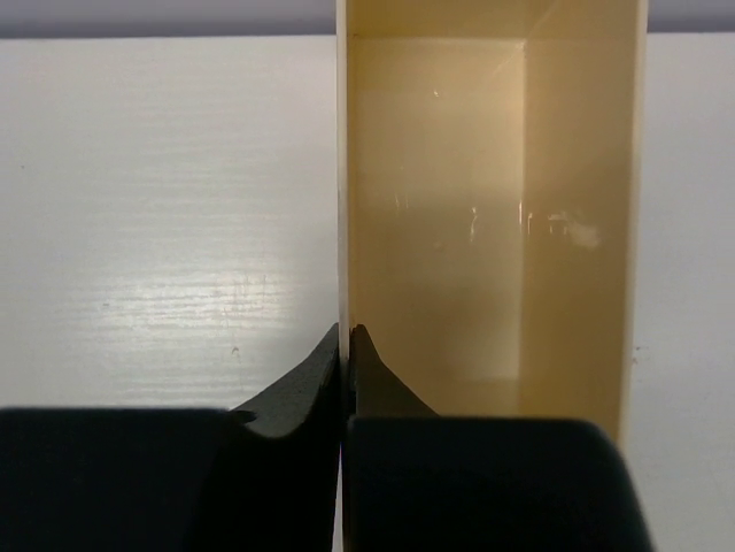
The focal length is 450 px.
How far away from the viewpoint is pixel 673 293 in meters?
0.20

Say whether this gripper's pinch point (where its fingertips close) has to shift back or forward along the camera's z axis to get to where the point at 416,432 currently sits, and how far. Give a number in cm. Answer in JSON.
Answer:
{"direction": "back", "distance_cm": 11.6}

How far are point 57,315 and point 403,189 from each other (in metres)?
0.15

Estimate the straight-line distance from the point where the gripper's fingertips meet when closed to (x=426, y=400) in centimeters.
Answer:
5.8

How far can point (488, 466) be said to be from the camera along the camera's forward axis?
0.03 m

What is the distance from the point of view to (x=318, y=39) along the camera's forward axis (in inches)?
7.35

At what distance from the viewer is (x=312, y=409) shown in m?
0.08

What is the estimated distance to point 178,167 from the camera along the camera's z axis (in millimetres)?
181

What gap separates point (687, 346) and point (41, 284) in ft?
0.90

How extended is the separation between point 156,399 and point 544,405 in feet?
0.50

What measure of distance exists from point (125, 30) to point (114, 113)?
36mm

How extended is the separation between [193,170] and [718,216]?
0.23 m

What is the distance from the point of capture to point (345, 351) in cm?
11.6

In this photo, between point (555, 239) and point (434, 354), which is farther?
point (434, 354)

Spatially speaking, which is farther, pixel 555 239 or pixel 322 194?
pixel 322 194

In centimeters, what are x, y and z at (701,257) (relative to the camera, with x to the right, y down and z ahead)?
(15.0, -1.0, 19.8)

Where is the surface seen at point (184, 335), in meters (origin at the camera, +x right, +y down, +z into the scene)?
(-0.073, 0.023, 0.181)

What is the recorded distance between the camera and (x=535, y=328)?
0.584 ft

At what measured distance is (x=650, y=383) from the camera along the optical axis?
196 mm

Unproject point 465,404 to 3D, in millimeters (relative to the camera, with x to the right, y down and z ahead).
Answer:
(42, 52, 187)

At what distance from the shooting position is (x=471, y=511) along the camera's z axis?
3.0 centimetres

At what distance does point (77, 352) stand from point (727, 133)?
0.965ft

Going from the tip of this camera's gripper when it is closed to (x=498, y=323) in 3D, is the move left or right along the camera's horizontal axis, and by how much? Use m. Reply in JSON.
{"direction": "right", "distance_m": 0.061}

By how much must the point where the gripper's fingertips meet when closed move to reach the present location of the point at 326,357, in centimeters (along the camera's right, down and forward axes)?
(-0.4, 0.1, -3.9)
